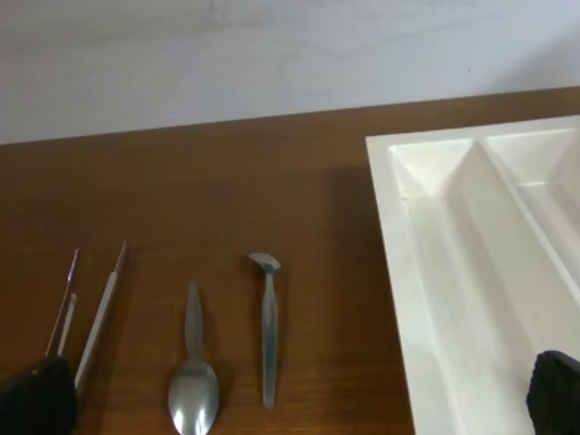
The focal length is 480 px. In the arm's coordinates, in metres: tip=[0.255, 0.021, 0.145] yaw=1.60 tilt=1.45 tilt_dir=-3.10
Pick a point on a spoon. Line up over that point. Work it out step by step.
Spoon: pixel (191, 398)
Going straight down, the gripper lands: below the image
Gap right in the image ~ -0.080 m
Gap up in the image ~ 0.100 m
Image right, in the arm's axes = (cos(yaw), sin(yaw)) = (cos(1.60), sin(1.60)) = (-0.029, 1.000)
Image up, in the arm's axes = (-sin(yaw), cos(yaw)) = (-1.000, -0.029)
Move = gap right * image right + gap up * image up = -0.080 * (-0.029, 1.000) + 0.100 * (-1.000, -0.029) = (-0.098, -0.083) m
New position = tip + move = (0.255, 0.021) + (-0.098, -0.083) = (0.157, -0.062) m
Length of the move = sqrt((-0.098)**2 + (-0.083)**2) = 0.128 m
Already lined up (within 0.02 m)? 0.128 >= 0.02, so no
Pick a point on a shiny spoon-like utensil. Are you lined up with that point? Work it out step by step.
Shiny spoon-like utensil: pixel (264, 259)
Going straight down, the gripper lands: below the image
Gap right in the image ~ -0.052 m
Gap up in the image ~ 0.231 m
Image right, in the arm's axes = (cos(yaw), sin(yaw)) = (cos(1.60), sin(1.60)) = (-0.029, 1.000)
Image up, in the arm's axes = (-sin(yaw), cos(yaw)) = (-1.000, -0.029)
Move = gap right * image right + gap up * image up = -0.052 * (-0.029, 1.000) + 0.231 * (-1.000, -0.029) = (-0.229, -0.059) m
New position = tip + move = (0.255, 0.021) + (-0.229, -0.059) = (0.026, -0.038) m
Length of the move = sqrt((-0.229)**2 + (-0.059)**2) = 0.236 m
Lined up (within 0.02 m)? 0.236 >= 0.02, so no
